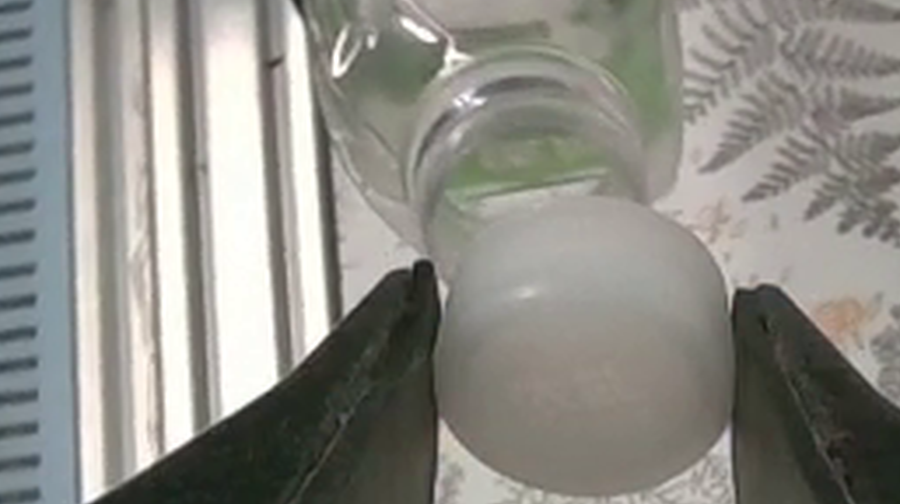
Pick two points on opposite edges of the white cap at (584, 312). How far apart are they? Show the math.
Real size ≈ 3.2 cm
Opposite edges: (584, 197), (584, 495)
Apparent size = 495 − 197 = 298 px
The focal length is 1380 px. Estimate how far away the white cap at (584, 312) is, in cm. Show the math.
Depth = focal length × real size / apparent size = 1380 × 3.2 / 298 = 14.8 cm
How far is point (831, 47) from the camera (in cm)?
48.1
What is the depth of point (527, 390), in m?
0.140
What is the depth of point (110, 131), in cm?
49.1
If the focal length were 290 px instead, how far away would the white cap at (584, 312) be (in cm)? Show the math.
Depth = focal length × real size / apparent size = 290 × 3.2 / 298 = 3.1 cm
